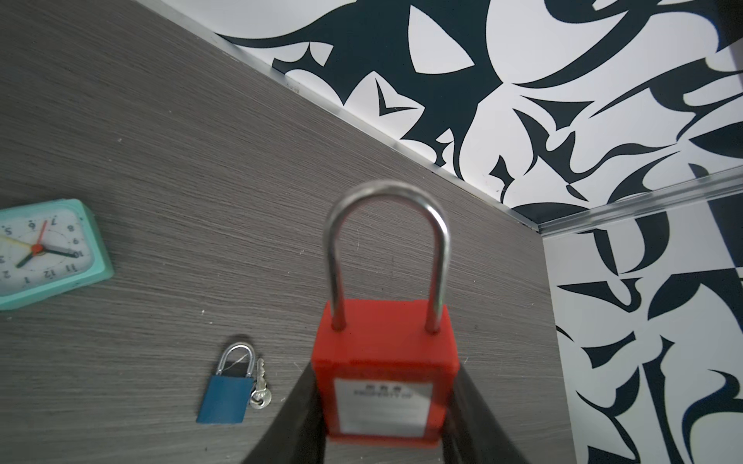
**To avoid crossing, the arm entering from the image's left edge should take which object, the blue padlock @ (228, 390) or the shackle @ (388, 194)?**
The blue padlock.

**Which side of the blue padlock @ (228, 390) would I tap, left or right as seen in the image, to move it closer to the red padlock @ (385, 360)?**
Left.

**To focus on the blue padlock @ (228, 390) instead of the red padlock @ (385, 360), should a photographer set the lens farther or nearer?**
Farther.

